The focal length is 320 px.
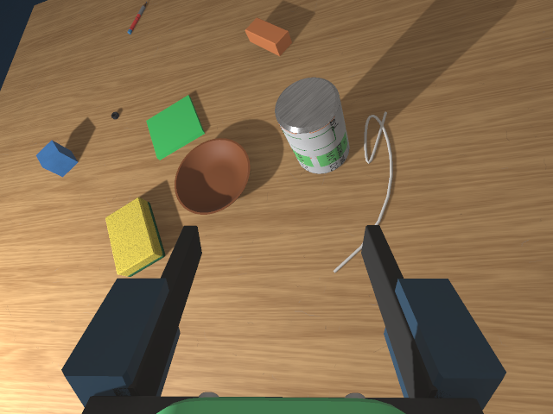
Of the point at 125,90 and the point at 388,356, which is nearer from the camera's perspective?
the point at 388,356

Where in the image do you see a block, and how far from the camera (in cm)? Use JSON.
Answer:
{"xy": [269, 36], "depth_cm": 52.4}

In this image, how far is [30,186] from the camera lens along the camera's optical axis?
0.624 m

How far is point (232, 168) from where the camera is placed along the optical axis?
0.483m

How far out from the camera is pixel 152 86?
61.4 centimetres

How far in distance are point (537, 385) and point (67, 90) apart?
2.995 feet

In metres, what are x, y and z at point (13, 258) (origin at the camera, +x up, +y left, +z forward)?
(-0.092, 0.471, 0.569)

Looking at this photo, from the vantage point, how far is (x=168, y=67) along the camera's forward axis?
0.619 m

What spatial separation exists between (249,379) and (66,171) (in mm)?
507

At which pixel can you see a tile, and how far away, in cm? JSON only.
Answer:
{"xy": [174, 128], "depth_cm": 54.5}

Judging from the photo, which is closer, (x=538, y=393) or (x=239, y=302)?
(x=538, y=393)

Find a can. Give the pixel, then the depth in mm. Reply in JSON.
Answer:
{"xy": [314, 124], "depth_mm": 338}

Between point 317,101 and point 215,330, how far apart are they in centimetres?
30.7

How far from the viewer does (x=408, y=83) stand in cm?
44.5

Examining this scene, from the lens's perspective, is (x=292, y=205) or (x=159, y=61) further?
(x=159, y=61)

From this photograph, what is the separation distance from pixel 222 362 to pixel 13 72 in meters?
0.897

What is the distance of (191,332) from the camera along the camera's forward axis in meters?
0.417

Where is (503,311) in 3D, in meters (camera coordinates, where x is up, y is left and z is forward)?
(-0.106, -0.229, 0.322)

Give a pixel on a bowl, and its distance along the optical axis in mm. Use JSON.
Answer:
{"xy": [212, 176], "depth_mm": 490}

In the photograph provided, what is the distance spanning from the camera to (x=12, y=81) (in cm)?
78.7

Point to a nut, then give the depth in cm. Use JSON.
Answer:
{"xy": [115, 116], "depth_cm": 60.7}

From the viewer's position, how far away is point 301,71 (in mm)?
512

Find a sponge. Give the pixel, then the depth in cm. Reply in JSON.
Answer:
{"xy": [134, 237], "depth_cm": 46.6}
